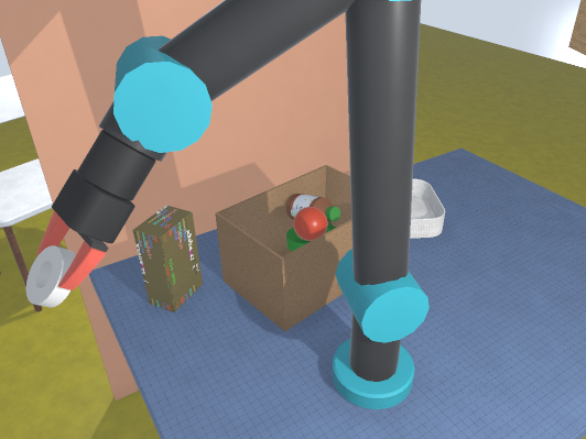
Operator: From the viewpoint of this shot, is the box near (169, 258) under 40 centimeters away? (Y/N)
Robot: N.
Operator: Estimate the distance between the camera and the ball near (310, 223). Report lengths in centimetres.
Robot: 97.0 centimeters.
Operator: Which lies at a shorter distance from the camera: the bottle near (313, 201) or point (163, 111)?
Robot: Point (163, 111).
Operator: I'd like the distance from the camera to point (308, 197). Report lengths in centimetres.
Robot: 107.1 centimeters.
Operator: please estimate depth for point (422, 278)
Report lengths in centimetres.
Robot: 108.5 centimeters.
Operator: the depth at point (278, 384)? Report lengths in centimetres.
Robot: 86.5 centimeters.
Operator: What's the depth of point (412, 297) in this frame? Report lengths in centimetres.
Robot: 71.2 centimeters.
